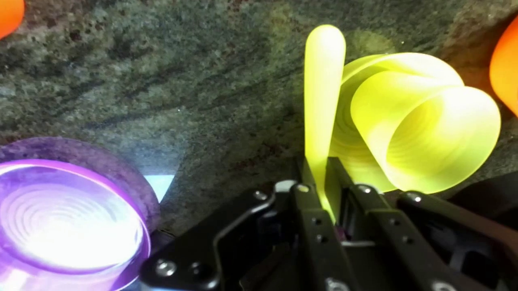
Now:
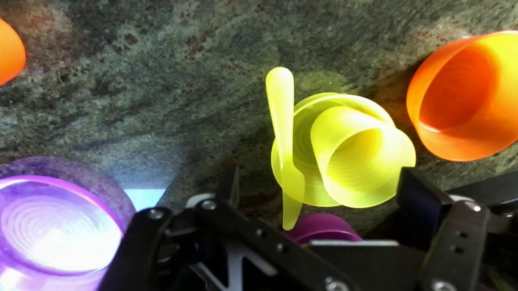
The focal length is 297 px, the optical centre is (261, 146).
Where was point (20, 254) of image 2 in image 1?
[23, 251]
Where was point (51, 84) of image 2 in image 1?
[58, 43]
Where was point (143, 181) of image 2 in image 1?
[169, 165]
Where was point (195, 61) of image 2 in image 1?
[240, 13]
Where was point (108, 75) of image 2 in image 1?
[130, 32]
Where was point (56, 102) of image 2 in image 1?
[64, 68]
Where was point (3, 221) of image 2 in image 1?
[3, 214]
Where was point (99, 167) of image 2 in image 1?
[117, 149]
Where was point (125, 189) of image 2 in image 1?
[146, 175]
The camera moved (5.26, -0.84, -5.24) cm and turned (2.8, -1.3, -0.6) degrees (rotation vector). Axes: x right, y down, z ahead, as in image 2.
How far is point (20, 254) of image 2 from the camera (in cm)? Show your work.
Match in image 1: (23, 251)
Lens distortion: small
Without the rotation = (23, 251) rotated by (-2.8, 1.3, 0.6) degrees = (29, 263)
Parallax in x = 29 - 20 = 9 px, too small to triangulate
Depth by eye ≈ 37.6 cm
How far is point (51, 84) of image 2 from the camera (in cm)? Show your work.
Match in image 1: (58, 43)
Lens distortion: small
Without the rotation = (58, 43) rotated by (-2.8, 1.3, 0.6) degrees = (72, 58)
Parallax in y = 58 - 84 = -26 px
Pixels from centre = 58 - 146 = -88 px
Depth = (focal length × move down - pixels from centre × move ahead) / parallax = (297 × (-0.84) - (-88) × (-5.24)) / (-26) = (-249.48 - 461.12) / (-26) = -710.6 / (-26) = 27.3 cm
